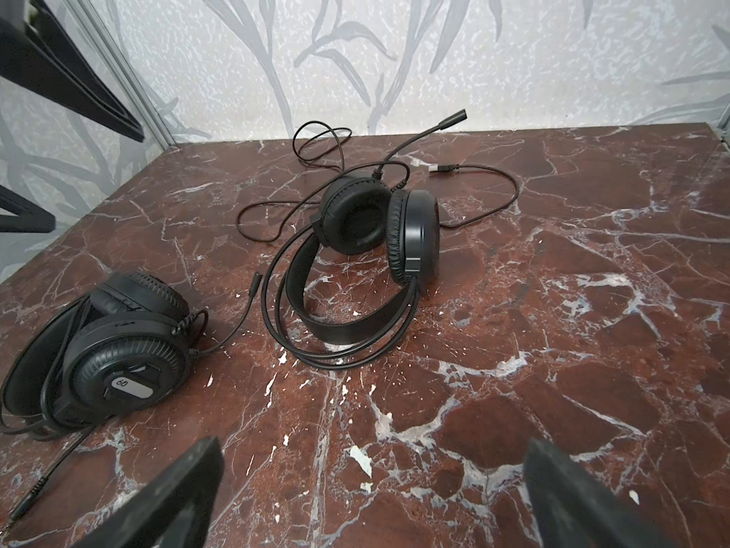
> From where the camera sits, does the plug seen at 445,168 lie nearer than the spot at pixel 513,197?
no
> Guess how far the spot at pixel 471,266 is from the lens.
Maybe 38.1 centimetres.
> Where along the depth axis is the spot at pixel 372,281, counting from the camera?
That's 39.4 centimetres.
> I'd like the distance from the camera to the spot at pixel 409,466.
Looks like 25.7 centimetres.
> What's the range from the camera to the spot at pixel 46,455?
About 32.4 centimetres from the camera.
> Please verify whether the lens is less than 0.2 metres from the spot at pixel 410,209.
no
